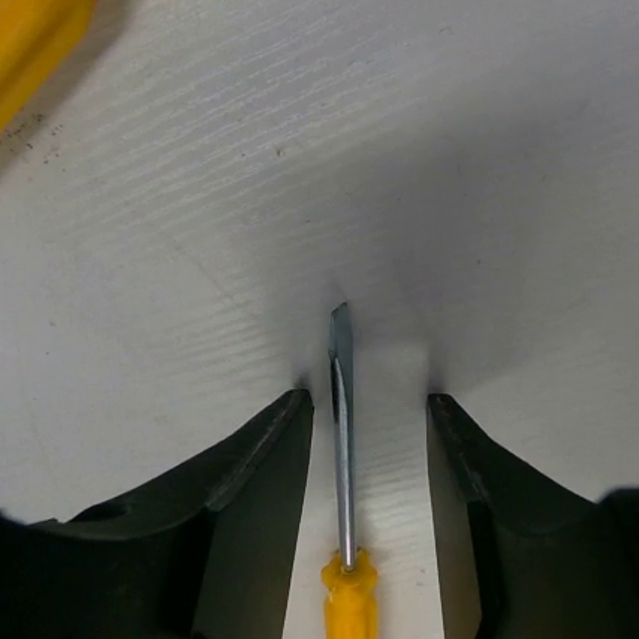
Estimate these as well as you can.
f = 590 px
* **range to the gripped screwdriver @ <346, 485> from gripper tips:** 3.2 centimeters
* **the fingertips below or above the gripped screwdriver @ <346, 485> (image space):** above
